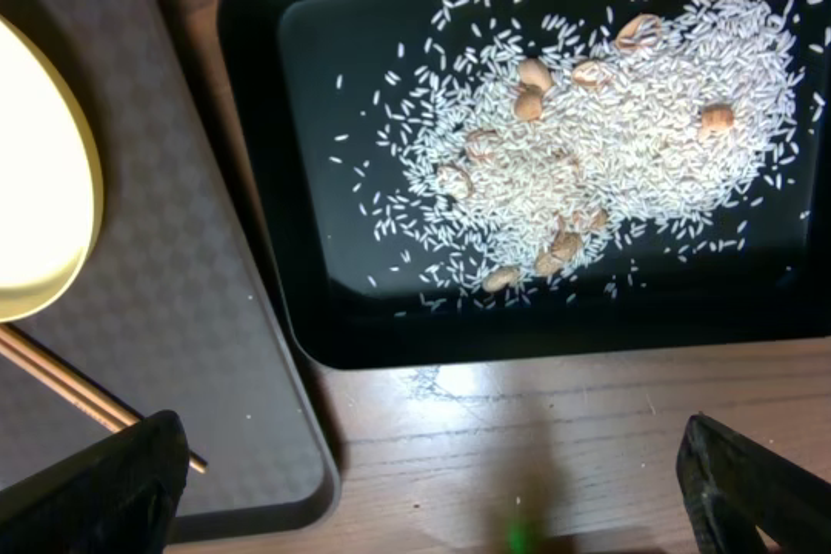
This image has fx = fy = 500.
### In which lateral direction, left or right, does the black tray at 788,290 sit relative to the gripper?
Right.

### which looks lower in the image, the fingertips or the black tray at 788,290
The fingertips.

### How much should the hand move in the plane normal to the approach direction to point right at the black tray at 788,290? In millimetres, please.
185 mm to the right / 42 mm down.

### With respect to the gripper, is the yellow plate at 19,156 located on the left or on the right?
Left.

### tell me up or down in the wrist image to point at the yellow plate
Up.

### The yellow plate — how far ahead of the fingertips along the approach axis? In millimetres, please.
203 mm.

